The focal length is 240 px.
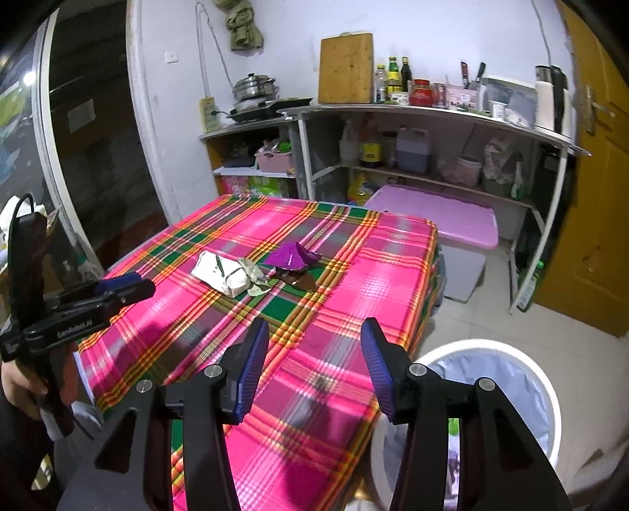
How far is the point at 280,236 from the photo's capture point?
0.440m

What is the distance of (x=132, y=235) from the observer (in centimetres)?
199.8

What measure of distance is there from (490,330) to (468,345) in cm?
73.5

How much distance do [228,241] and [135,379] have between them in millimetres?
304

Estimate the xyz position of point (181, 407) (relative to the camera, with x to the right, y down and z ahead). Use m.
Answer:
(-0.044, 0.048, 0.062)

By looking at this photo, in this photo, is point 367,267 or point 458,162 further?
point 458,162

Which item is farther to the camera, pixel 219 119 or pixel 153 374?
pixel 219 119

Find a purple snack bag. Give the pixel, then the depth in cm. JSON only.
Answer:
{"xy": [293, 256], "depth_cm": 31.1}

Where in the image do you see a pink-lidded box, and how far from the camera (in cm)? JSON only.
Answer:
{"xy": [462, 223], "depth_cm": 75.4}

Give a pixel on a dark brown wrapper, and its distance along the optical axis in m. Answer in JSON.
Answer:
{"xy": [301, 280], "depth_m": 0.312}

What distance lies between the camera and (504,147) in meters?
0.606

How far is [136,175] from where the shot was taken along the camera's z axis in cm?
238.1

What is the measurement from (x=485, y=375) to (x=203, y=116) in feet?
5.376

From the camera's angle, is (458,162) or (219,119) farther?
(219,119)

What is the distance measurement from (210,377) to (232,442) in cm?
15.7

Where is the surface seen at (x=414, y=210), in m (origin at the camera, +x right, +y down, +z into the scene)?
(0.386, -0.203, 0.853)

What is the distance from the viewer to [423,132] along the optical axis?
0.878 m

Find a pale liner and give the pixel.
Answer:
(525, 401)

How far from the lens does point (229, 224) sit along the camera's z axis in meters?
0.512

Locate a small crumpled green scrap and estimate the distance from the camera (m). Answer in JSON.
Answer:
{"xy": [256, 275], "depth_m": 0.334}

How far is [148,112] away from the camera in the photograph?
89.8 centimetres

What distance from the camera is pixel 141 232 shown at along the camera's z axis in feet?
6.577

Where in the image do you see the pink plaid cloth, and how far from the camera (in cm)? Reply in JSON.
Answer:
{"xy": [354, 283], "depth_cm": 31.5}
